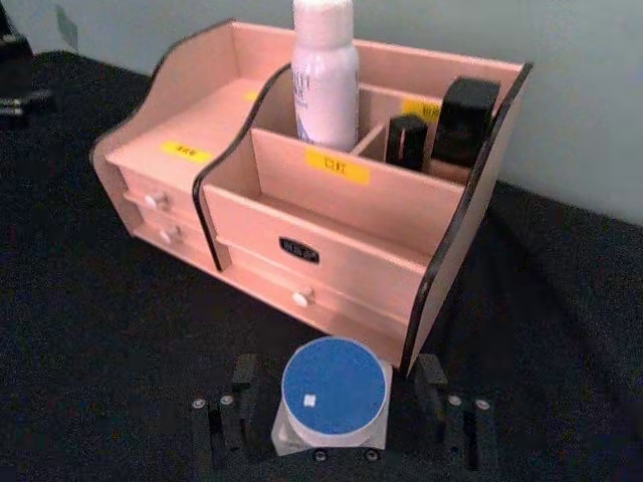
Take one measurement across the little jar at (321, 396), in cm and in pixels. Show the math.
Physical size ~ 5.4 cm
Edges: (281, 393), (389, 403)
Size in pixels = sqrt((389 - 281)**2 + (403 - 393)**2) = 108 px
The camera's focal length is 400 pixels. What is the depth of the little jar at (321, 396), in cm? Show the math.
Distance = focal length * physical size / size in pixels = 400 * 5.4 / 108 = 20.0 cm
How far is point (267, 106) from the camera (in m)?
0.30
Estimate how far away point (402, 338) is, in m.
0.27
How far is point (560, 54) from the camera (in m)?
0.32
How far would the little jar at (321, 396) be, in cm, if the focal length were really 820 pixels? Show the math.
Distance = focal length * physical size / size in pixels = 820 * 5.4 / 108 = 41.0 cm
